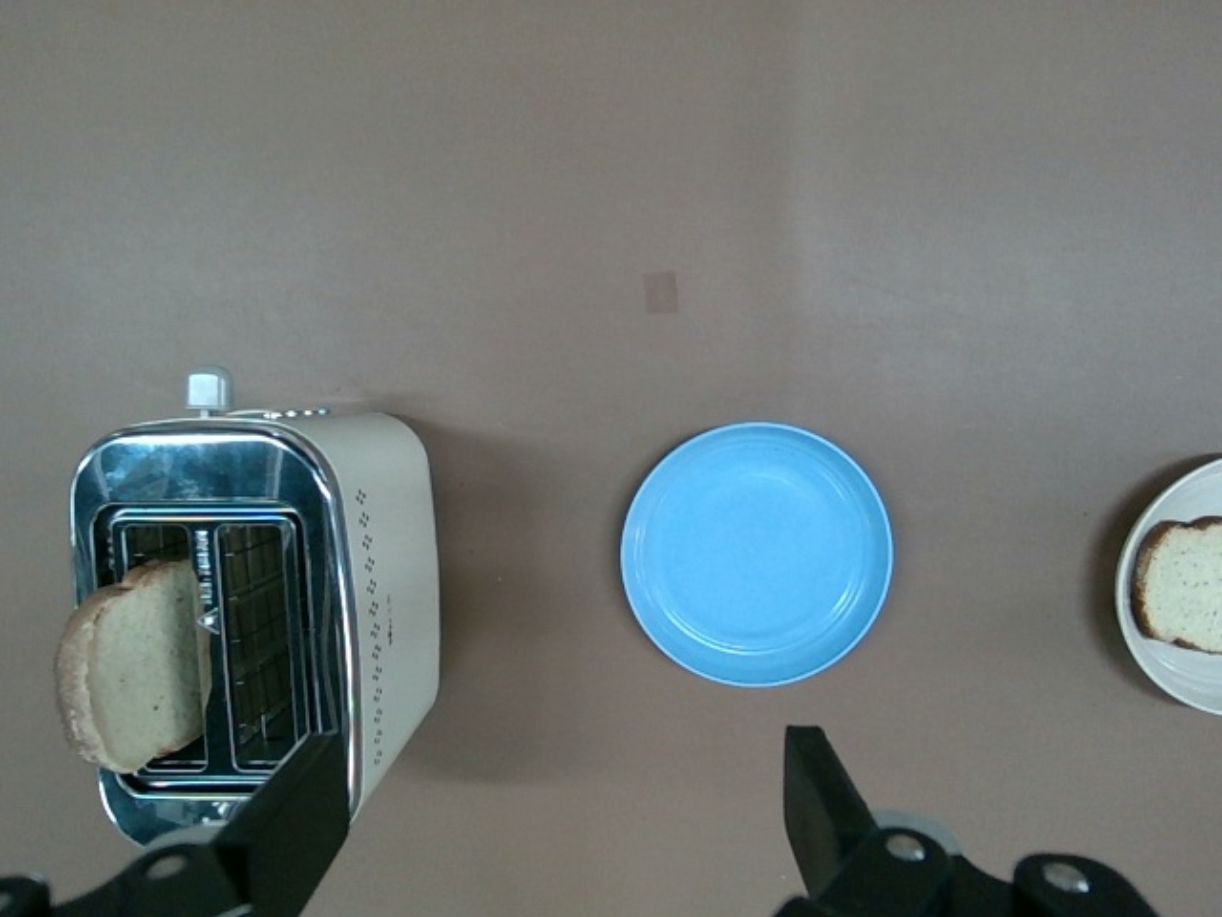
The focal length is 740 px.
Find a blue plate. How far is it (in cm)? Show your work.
Location: (757, 530)
Endpoints: (621, 554), (892, 554)
Apparent size = 892 − 621 = 271 px
Real size ≈ 19.8 cm
Distance from the camera = focal length × real size / apparent size = 740 × 19.8 / 271 = 54.1 cm
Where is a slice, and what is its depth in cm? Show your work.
Location: (134, 654)
Endpoints: (124, 580), (139, 766)
Apparent size = √((139 − 124)² + (766 − 580)²) = 187 px
Real size ≈ 9.8 cm
Distance from the camera = focal length × real size / apparent size = 740 × 9.8 / 187 = 38.8 cm
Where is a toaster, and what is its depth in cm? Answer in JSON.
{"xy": [298, 511], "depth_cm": 39.0}
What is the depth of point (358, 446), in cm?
44.4
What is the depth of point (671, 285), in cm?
54.5
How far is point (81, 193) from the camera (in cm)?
55.6
